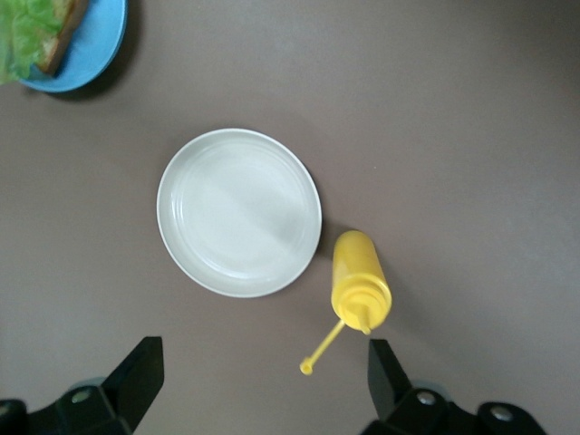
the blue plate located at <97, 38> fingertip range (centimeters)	42.5
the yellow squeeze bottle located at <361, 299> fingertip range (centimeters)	12.2
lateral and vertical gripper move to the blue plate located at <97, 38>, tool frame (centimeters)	left 21.5 / up 24.2
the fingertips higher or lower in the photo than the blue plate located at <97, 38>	lower
